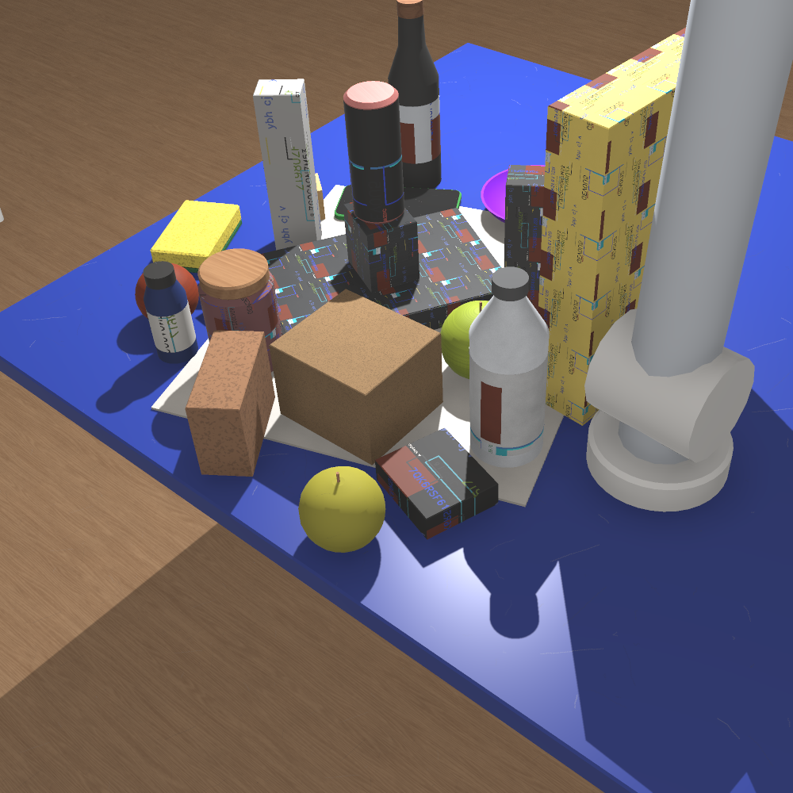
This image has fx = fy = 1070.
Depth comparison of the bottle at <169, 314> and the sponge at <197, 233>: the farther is the sponge.
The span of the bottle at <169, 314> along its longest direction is eleven centimetres.
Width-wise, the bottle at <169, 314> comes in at four centimetres.
